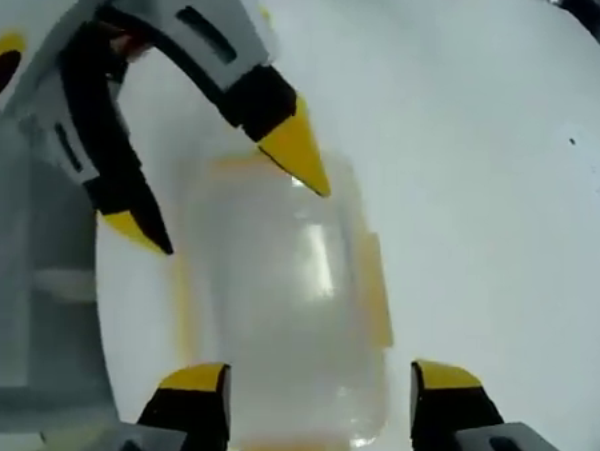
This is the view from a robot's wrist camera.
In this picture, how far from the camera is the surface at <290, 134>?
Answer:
3.8 inches
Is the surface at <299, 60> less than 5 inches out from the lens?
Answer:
no
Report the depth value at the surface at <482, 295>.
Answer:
7.5 inches
